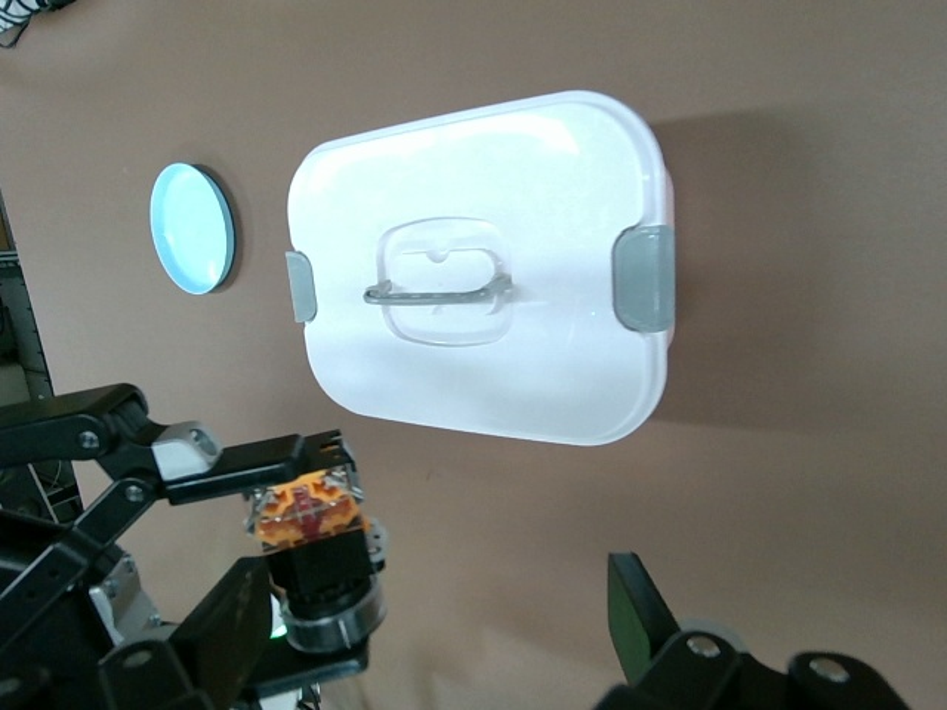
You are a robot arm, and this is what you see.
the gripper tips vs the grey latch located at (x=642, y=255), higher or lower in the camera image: lower
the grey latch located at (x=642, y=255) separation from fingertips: 248 millimetres
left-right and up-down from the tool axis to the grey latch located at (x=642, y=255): right: 114 millimetres; up: 100 millimetres
